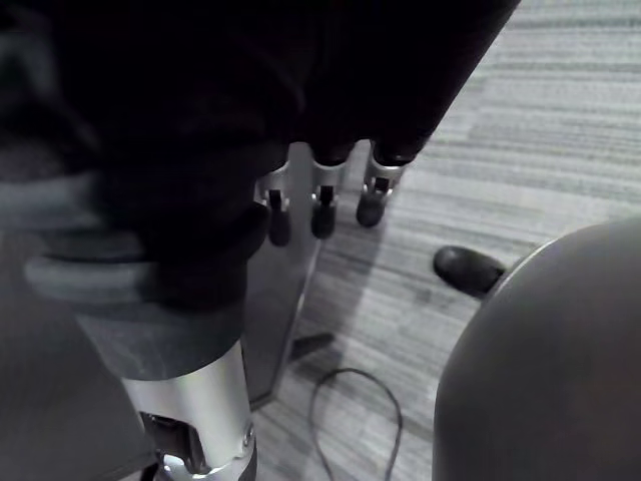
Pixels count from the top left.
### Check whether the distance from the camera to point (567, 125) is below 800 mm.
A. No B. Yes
B.

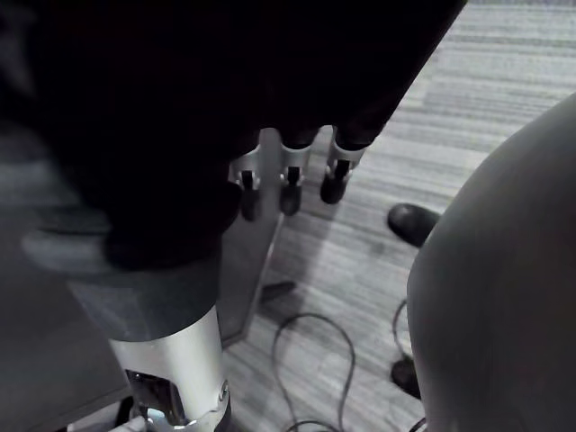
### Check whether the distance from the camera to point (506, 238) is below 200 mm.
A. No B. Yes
B.

